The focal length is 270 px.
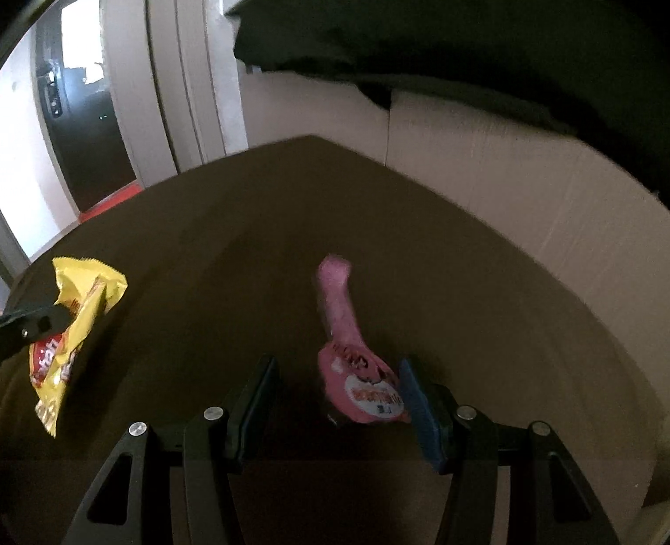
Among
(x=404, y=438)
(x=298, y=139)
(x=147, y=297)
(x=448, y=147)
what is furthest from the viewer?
(x=298, y=139)

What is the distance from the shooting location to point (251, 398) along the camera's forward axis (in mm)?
82

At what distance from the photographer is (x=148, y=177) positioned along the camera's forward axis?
0.563 meters

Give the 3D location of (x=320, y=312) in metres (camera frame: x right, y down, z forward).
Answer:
(-0.008, 0.022, 0.150)

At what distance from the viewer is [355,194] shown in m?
0.244

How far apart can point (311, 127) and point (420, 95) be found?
0.725 feet

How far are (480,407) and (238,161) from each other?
35.0cm

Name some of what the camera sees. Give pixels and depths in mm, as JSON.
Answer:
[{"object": "table", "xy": [428, 256], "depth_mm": 186}, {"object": "cardboard wall", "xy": [538, 177], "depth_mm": 160}]

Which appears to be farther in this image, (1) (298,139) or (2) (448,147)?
(1) (298,139)

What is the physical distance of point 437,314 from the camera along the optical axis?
0.494 ft

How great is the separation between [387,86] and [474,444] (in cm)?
30.0

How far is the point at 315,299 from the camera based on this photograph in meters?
0.157

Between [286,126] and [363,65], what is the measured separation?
10.51 inches

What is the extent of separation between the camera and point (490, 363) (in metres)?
0.126

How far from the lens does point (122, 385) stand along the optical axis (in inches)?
4.32

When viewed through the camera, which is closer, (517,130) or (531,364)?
(531,364)

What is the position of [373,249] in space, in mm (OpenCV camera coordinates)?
(27, -16, 189)

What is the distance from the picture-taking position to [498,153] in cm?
18.2
